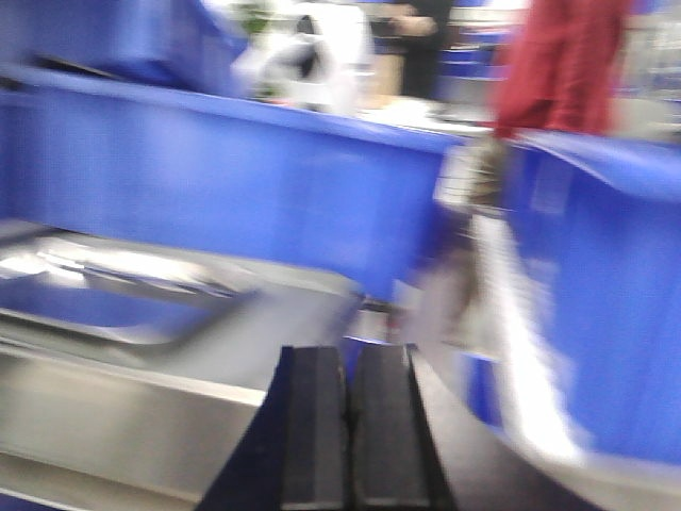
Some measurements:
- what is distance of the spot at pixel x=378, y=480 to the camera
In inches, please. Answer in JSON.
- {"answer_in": 3.0}
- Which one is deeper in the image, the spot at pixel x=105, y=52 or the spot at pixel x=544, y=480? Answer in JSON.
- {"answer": "spot at pixel x=105, y=52"}
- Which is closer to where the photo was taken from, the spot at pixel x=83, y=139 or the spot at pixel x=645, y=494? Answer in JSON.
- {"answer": "spot at pixel x=645, y=494"}
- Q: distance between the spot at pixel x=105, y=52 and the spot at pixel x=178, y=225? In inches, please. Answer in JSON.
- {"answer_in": 13.6}
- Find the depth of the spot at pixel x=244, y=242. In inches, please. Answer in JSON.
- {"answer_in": 21.2}
